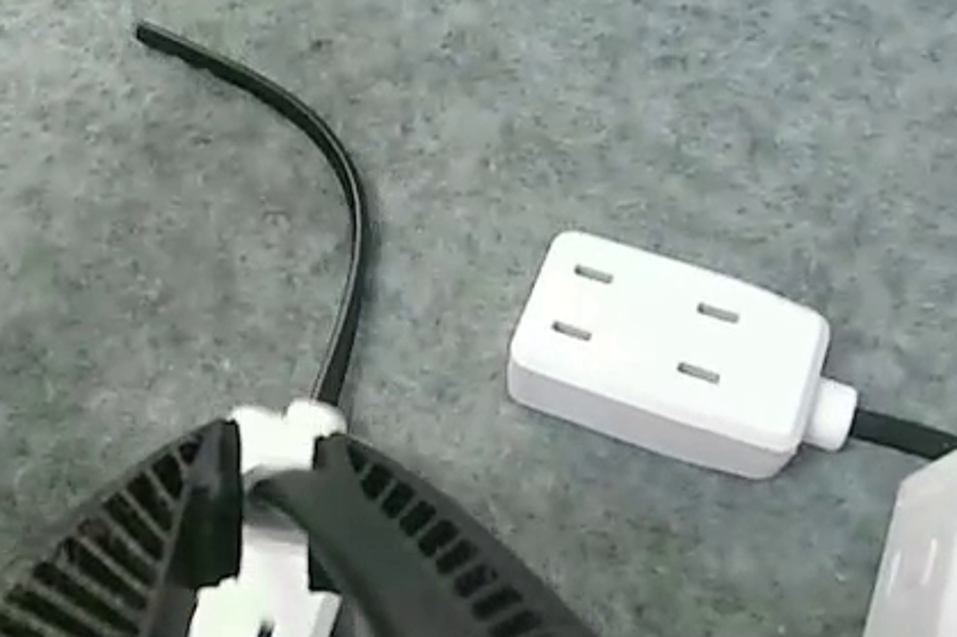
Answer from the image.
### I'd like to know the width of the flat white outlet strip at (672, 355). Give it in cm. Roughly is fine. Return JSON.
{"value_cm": 3}

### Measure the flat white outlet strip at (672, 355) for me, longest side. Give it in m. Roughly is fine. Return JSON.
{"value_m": 0.06}

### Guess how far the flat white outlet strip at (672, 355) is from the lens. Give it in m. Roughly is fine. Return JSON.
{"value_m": 0.17}

